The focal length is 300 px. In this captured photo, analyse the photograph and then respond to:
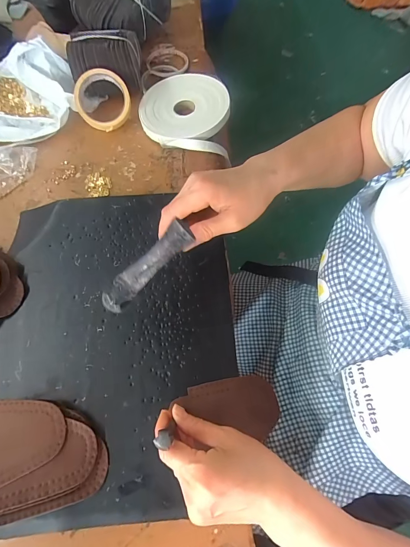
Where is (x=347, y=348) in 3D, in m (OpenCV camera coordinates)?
(0.134, 0.070, 0.279)

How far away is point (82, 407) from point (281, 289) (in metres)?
0.336

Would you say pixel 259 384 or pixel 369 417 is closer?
pixel 369 417

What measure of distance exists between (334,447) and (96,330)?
13.35 inches

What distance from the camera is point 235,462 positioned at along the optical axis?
0.828 feet

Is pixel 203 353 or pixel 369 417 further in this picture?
pixel 203 353

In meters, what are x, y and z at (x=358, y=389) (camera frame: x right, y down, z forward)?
(0.138, 0.105, 0.268)

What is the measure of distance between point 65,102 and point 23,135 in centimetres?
9.7

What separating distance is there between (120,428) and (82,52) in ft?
1.940

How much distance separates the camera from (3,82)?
1.943 ft

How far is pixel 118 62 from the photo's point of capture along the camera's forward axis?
1.697 feet

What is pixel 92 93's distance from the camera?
568mm

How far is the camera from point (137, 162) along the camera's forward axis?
1.696 feet

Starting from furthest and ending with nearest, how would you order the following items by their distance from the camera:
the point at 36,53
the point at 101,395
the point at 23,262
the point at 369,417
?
the point at 36,53, the point at 23,262, the point at 101,395, the point at 369,417

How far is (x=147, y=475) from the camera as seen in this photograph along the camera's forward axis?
0.318m

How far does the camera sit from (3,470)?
0.302m

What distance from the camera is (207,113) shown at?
52.3 centimetres

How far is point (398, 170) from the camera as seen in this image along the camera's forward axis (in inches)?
10.60

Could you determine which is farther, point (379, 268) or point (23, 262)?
point (23, 262)

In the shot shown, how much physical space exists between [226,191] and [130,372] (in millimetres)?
239

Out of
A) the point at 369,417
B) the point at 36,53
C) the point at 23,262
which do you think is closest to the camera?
the point at 369,417

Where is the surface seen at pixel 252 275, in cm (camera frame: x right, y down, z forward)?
(9.2, 0.3, 58.4)

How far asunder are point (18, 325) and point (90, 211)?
186 millimetres
